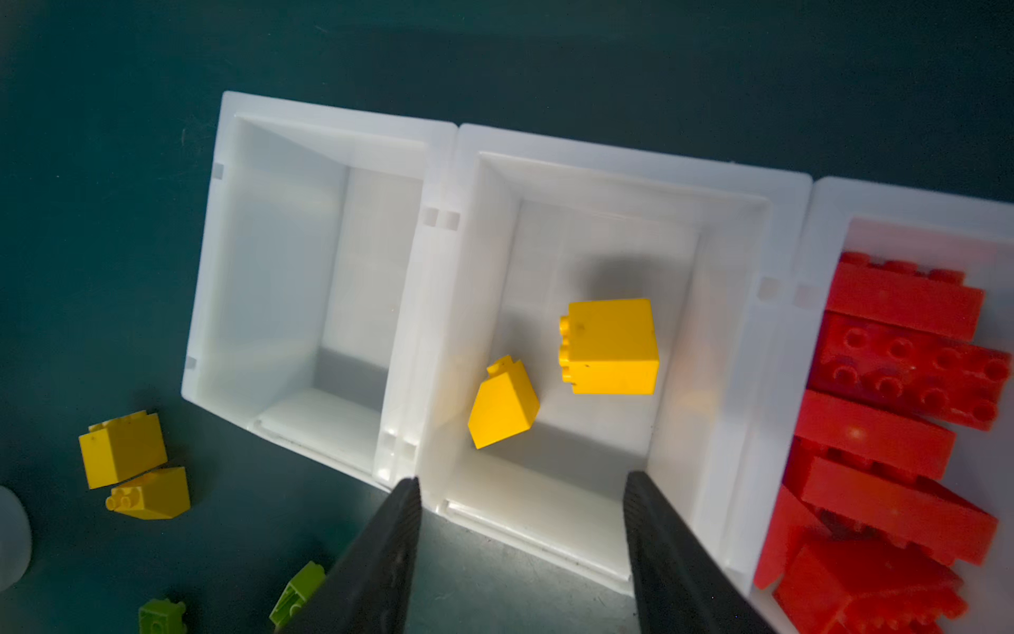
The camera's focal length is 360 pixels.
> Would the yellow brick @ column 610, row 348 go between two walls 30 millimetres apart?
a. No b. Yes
a. No
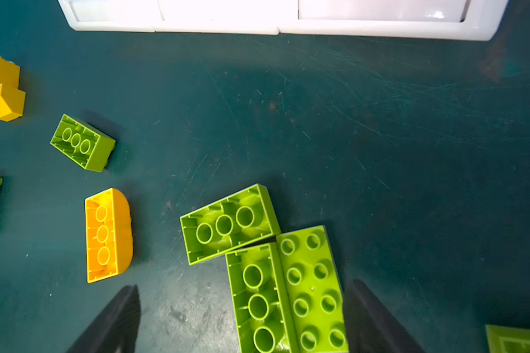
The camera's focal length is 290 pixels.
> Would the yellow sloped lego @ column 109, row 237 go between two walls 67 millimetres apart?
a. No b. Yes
b. Yes
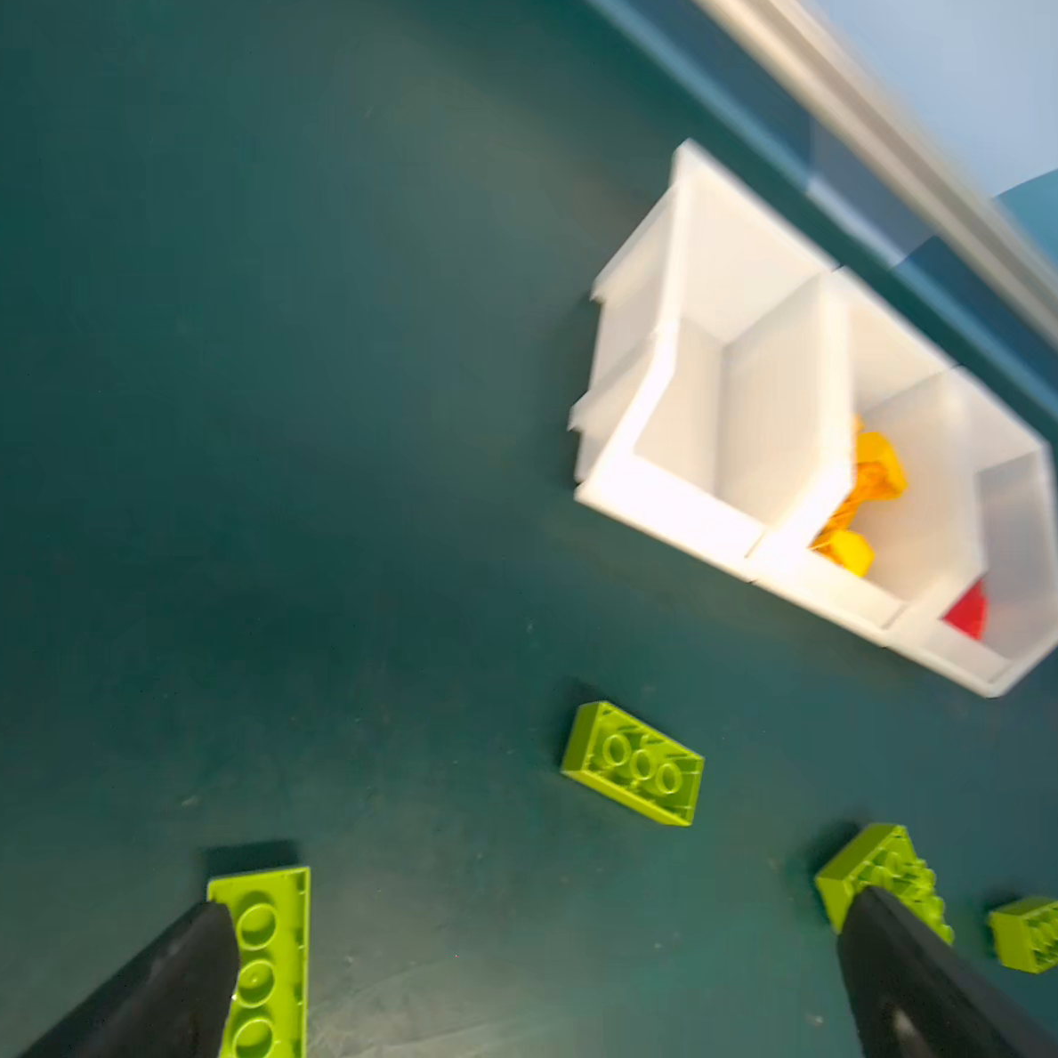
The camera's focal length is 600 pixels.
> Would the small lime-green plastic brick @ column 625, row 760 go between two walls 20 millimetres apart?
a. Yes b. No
b. No
